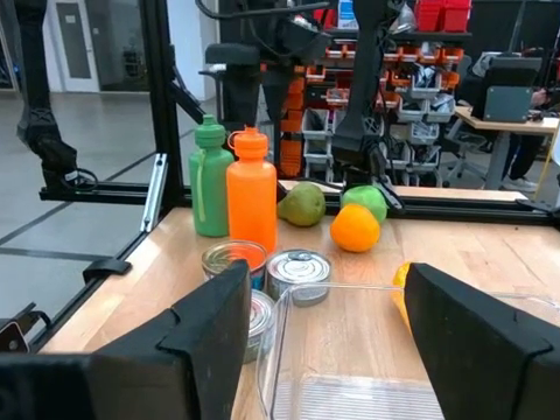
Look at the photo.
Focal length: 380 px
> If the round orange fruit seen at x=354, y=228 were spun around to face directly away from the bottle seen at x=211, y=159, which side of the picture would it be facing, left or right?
Right
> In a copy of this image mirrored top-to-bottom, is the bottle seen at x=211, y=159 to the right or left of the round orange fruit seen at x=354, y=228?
Left
